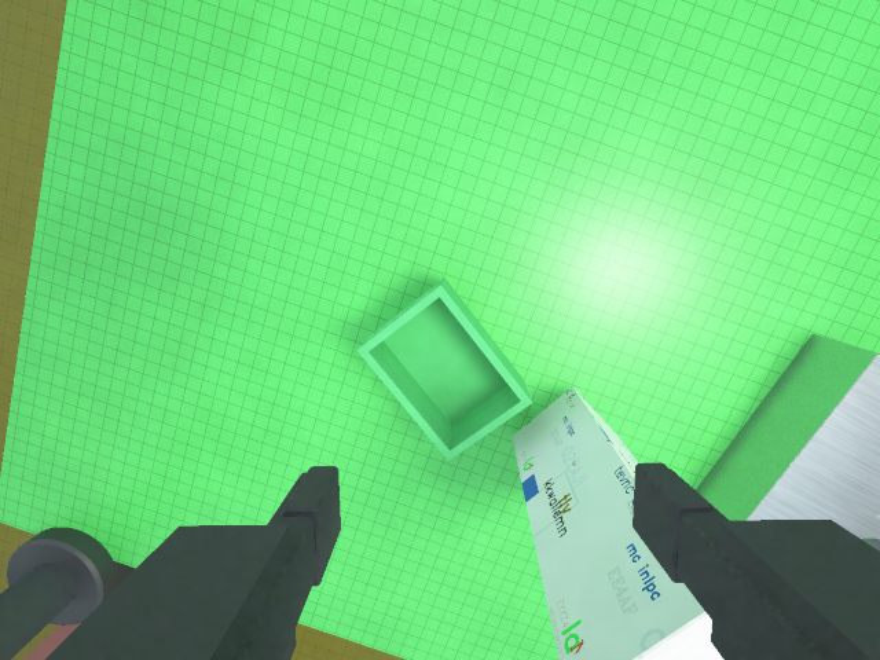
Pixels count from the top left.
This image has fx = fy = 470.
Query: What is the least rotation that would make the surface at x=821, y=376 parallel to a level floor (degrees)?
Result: roughly 90°
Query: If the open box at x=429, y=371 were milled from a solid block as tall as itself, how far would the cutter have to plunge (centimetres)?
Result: roughly 4.6 cm
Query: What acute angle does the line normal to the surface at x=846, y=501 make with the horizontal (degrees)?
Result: roughly 90°
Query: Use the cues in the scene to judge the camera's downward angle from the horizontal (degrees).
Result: roughly 78°
